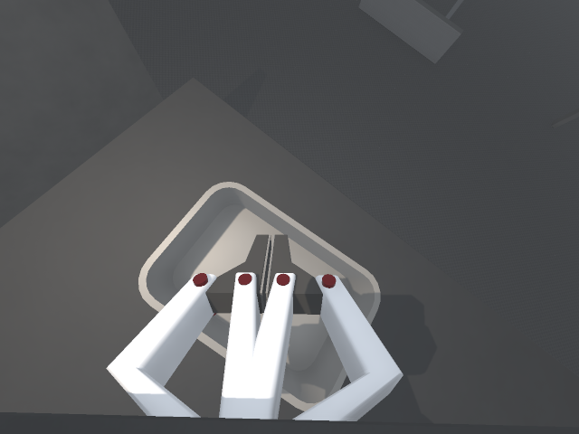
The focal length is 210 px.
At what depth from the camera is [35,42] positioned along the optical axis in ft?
1.085

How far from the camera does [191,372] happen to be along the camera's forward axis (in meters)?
0.266

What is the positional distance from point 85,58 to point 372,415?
0.748 m

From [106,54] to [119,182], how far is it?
0.308 metres

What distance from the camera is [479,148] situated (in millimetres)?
1590

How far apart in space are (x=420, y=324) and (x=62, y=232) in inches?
20.45

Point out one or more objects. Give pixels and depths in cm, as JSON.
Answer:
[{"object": "bin", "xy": [228, 245], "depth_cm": 30.5}]

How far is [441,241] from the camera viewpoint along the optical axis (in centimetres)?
135.7

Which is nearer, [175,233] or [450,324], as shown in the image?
[175,233]

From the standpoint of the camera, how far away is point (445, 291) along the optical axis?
13.43 inches

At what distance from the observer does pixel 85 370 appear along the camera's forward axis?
0.823 ft

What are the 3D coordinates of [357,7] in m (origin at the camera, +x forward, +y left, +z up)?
(1.756, -0.564, 1.730)

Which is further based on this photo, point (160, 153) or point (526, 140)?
point (526, 140)

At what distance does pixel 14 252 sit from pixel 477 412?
2.168ft

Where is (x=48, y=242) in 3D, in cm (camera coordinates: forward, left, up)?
(27.6, 31.3, -3.3)

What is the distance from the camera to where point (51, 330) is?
25.5 cm

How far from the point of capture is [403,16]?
1626 mm

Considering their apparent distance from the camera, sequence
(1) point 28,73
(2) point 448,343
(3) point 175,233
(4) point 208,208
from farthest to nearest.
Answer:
(1) point 28,73, (2) point 448,343, (4) point 208,208, (3) point 175,233
